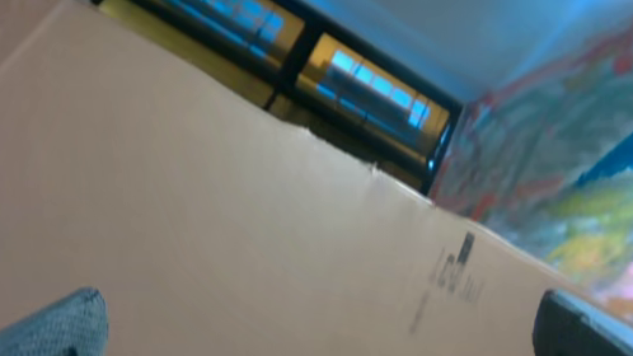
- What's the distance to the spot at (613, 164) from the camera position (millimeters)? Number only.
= 1501
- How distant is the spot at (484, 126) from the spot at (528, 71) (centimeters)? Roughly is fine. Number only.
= 39
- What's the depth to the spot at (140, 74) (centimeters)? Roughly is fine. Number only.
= 74
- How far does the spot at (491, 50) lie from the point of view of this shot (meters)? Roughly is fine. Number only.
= 2.37
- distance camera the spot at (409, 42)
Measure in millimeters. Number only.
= 2594
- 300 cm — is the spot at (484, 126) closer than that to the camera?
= yes
